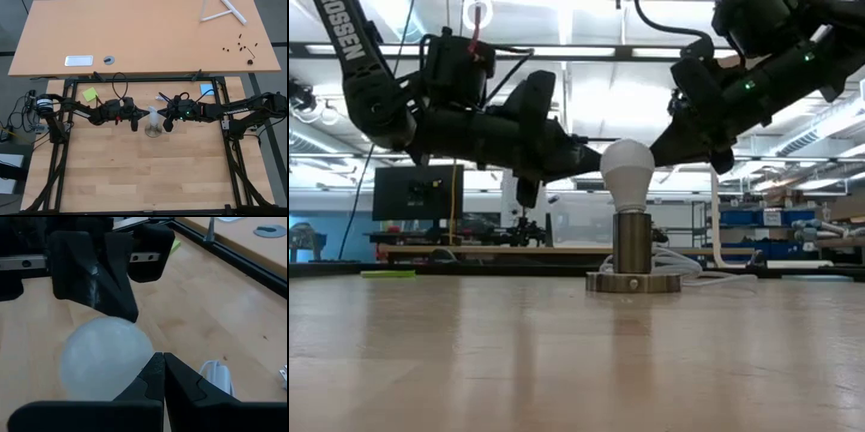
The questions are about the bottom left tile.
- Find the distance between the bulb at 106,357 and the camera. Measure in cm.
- Maybe 10.8 cm.
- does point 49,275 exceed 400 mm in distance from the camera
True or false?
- False
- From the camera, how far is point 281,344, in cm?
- The depth is 26.7 cm.
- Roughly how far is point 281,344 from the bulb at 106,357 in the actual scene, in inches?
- They're about 10.4 in apart.
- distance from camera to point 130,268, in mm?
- Maybe 219 mm.
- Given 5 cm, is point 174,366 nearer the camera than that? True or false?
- False
